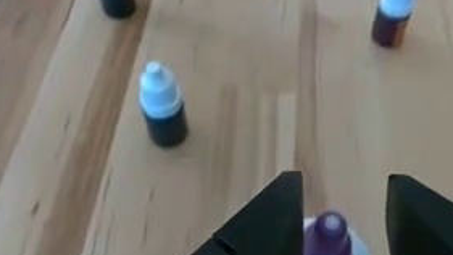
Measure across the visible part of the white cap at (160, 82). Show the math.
Physical size ≈ 2.5 cm
Opposite edges: (160, 63), (160, 118)
Apparent size = 118 - 63 = 55 px
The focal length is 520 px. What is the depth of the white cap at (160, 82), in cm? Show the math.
Depth = focal length × physical size / apparent size = 520 × 2.5 / 55 = 23.6 cm
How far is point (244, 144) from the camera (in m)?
0.262
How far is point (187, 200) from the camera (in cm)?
24.1
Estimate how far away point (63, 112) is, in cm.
26.5
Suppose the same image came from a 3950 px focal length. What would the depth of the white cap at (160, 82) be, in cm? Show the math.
Depth = focal length × physical size / apparent size = 3950 × 2.5 / 55 = 179.5 cm
